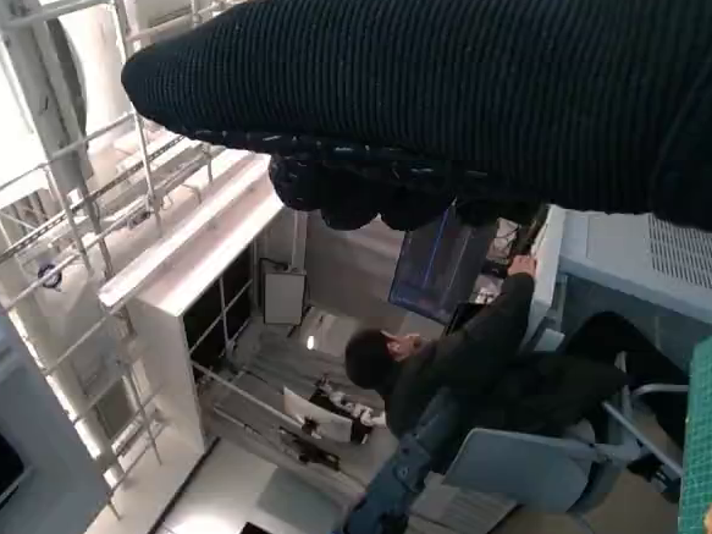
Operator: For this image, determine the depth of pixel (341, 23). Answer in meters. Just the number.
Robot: 0.067
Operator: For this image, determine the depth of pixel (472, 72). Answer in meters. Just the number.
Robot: 0.062
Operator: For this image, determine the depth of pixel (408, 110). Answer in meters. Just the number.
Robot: 0.066
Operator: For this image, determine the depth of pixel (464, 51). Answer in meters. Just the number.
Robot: 0.062
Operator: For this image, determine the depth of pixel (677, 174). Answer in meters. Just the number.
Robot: 0.054
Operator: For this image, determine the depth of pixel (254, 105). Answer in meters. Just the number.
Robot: 0.076
